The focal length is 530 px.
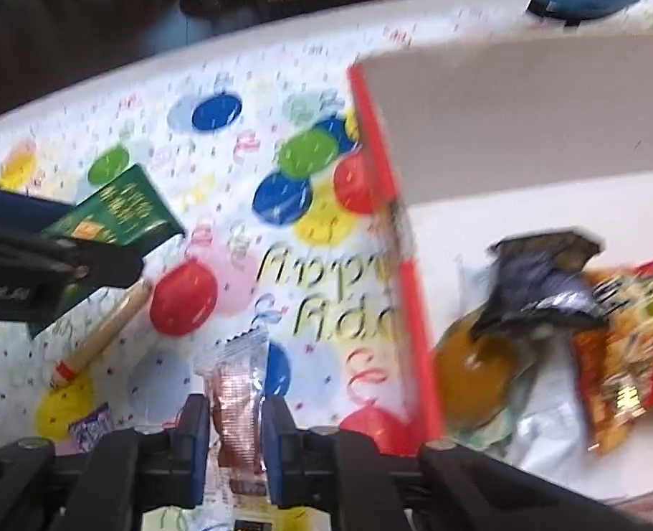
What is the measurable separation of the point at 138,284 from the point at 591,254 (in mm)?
256

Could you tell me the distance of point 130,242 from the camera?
0.213m

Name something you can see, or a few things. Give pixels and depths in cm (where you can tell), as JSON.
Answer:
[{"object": "small purple sweet", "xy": [90, 427]}, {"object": "packet", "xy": [115, 213], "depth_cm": 22.0}, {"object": "small clear-wrapped brown snack", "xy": [238, 403]}, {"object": "wooden stick", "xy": [104, 331], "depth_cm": 30.2}, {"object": "red box", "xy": [399, 252], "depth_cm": 19.0}]

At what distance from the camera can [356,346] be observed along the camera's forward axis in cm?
27.9

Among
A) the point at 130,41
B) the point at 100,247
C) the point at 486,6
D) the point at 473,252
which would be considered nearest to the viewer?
the point at 100,247

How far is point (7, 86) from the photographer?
2088 millimetres

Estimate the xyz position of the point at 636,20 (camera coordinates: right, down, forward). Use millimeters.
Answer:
(303, -228, 406)

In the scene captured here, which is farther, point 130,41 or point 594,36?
point 130,41

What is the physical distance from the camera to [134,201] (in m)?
0.222

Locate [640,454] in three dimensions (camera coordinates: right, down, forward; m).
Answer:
(0.158, 0.088, 0.217)

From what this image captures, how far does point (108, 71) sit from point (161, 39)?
0.881ft

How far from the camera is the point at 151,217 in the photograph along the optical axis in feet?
0.717

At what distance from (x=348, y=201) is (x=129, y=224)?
15.7 cm

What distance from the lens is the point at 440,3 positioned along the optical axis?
0.476m

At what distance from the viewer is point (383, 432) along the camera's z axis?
0.249 metres

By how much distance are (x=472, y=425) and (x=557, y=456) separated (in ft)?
0.149

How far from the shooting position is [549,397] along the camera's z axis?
0.700 ft

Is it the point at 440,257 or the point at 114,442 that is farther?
the point at 440,257
